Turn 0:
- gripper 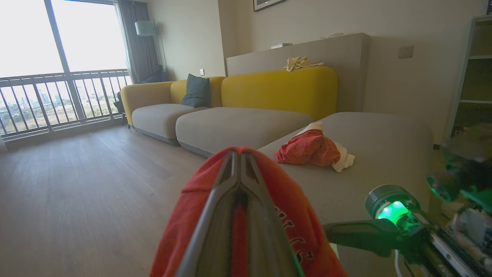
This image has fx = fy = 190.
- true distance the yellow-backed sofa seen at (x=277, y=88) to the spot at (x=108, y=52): 3.10m
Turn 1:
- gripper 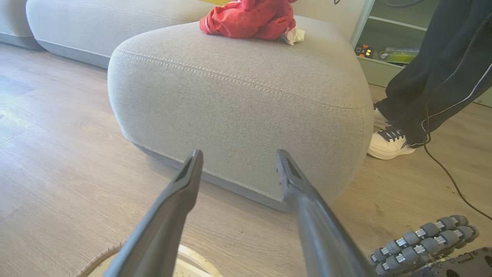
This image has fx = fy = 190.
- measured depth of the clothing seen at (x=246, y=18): 0.36m
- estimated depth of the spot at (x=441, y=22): 0.56m
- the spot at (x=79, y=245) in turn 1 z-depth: 0.38m
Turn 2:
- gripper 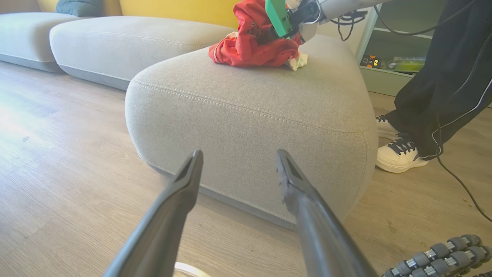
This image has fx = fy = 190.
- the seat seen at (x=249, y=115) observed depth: 0.33m
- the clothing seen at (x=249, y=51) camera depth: 0.38m
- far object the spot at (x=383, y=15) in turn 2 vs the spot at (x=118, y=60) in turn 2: the spot at (x=383, y=15) in turn 2
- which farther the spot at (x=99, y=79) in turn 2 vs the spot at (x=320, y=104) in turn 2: the spot at (x=99, y=79) in turn 2
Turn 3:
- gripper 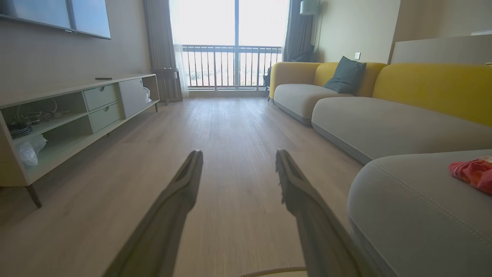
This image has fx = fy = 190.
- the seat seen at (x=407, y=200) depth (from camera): 0.47m
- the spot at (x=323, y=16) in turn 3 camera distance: 3.12m
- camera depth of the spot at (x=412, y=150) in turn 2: 0.70m
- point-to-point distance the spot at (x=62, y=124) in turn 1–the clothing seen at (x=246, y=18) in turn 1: 0.76m
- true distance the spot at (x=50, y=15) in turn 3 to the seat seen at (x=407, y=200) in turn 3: 2.02m
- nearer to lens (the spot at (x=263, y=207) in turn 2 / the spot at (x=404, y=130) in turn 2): the spot at (x=263, y=207) in turn 2
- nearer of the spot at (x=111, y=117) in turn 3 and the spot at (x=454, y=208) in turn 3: the spot at (x=454, y=208) in turn 3
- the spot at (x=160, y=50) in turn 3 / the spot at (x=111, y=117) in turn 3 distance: 2.07m
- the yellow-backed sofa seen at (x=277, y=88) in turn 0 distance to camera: 1.51m
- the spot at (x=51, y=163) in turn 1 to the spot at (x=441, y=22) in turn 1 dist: 1.28m
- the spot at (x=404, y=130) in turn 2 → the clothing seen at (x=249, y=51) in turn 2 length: 0.80m
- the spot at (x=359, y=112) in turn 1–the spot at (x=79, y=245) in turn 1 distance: 0.60m
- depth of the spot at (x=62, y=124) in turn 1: 0.67m
